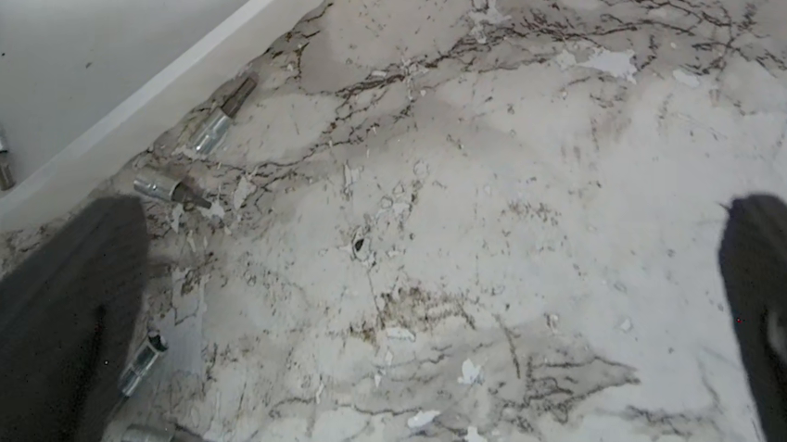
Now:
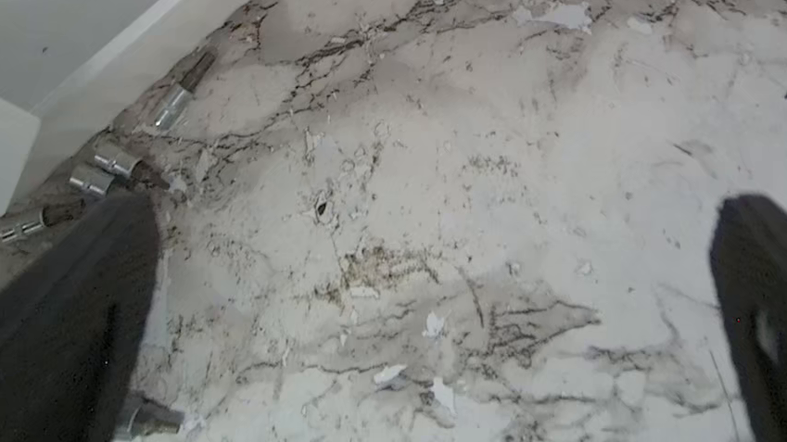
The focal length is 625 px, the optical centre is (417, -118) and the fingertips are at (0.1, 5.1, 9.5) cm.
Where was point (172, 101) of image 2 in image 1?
[213, 126]
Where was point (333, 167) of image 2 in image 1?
[371, 202]
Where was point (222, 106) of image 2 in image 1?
[261, 133]
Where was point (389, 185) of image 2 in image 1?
[427, 225]
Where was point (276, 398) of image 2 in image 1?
[308, 435]
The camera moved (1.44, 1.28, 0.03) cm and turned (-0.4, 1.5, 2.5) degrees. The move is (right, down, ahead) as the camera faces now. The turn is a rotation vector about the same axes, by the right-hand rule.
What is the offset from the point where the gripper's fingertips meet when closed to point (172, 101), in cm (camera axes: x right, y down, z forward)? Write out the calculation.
Same point in image 1: (213, 126)
Lens distortion: small
Without the rotation = (213, 126) rotated by (0.4, -1.5, -2.5) degrees = (206, 132)
Disparity in x = 206 − 172 = 34 px
Pixels from centre = 206 − 417 = -211 px
Depth = (focal length × move right − pixels from centre × move ahead) ÷ disparity = (625 × 1.44 − (-211) × 0.03) ÷ 34 = (900 − (-6.33)) ÷ 34 = 906.33 ÷ 34 = 26.7 cm
Right of the camera ≈ -10.4 cm
Down from the camera ≈ 8.7 cm
From the fingertips = (right, down, depth) − fingertips = (-10.4, 8.7, 26.7) − (0.1, 5.1, 9.5) = (-10.5, 3.6, 17.2) cm
Between the fingers? no
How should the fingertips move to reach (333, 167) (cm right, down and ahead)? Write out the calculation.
Same point in image 1: (371, 202)
Lens distortion: small
Without the rotation = (371, 202) rotated by (0.4, -1.5, -2.5) degrees = (369, 199)
Disparity in x = 369 − 333 = 36 px
Pixels from centre = 369 − 417 = -48 px
Depth = (focal length × move right − pixels from centre × move ahead) ÷ disparity = (625 × 1.44 − (-48) × 0.03) ÷ 36 = (900 − (-1.44)) ÷ 36 = 901.44 ÷ 36 = 25.0 cm
Right of the camera ≈ -3.4 cm
Down from the camera ≈ 10.6 cm
From the fingertips = (right, down, depth) − fingertips = (-3.4, 10.6, 25.0) − (0.1, 5.1, 9.5) = (-3.5, 5.5, 15.5) cm
Between the fingers? no
